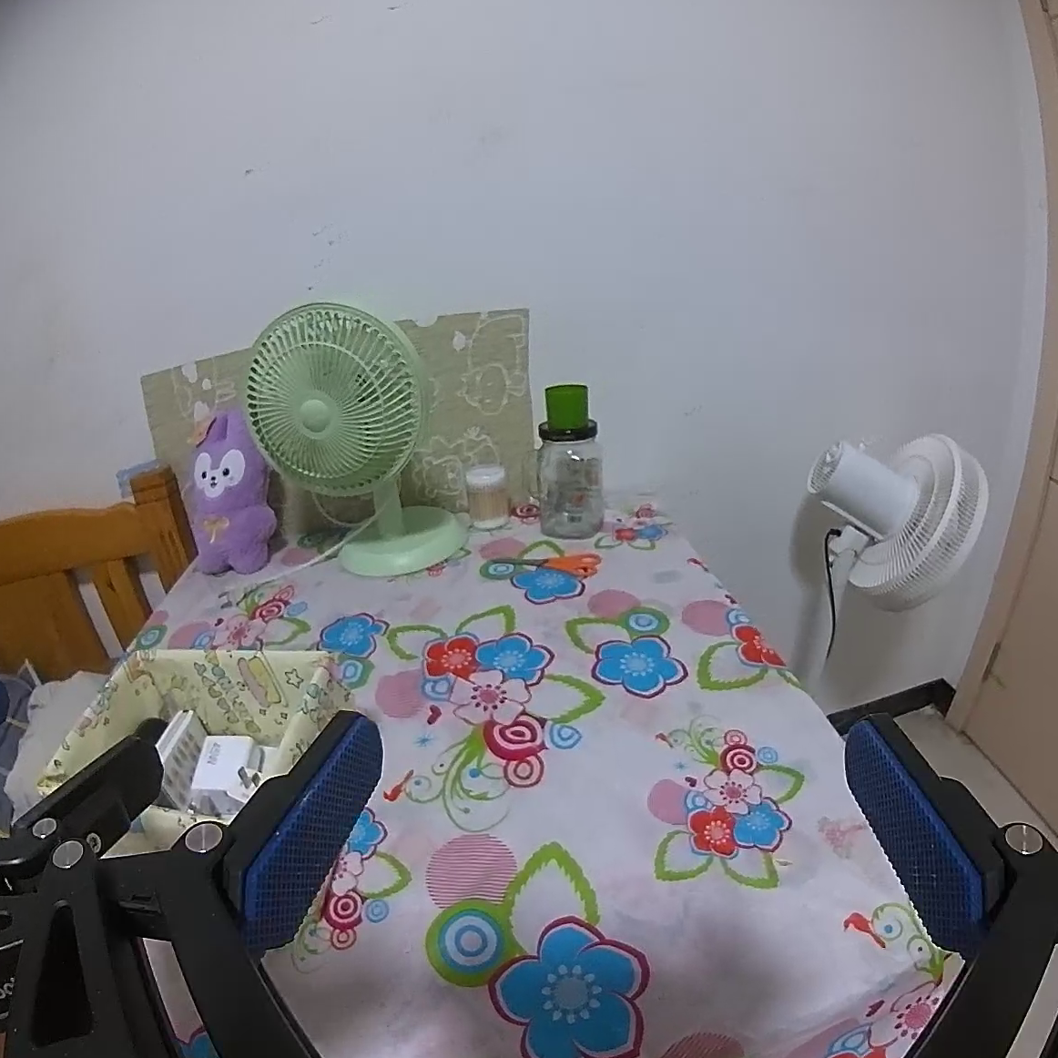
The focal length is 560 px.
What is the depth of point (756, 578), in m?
0.979
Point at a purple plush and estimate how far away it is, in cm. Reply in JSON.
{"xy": [234, 523], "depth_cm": 61.2}
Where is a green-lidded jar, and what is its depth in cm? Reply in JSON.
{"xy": [568, 465], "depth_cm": 66.4}
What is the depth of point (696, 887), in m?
0.285
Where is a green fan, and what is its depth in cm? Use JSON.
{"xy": [335, 400], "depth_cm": 49.0}
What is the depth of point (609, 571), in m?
0.629
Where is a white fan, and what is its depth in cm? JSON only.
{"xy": [912, 511], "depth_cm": 73.7}
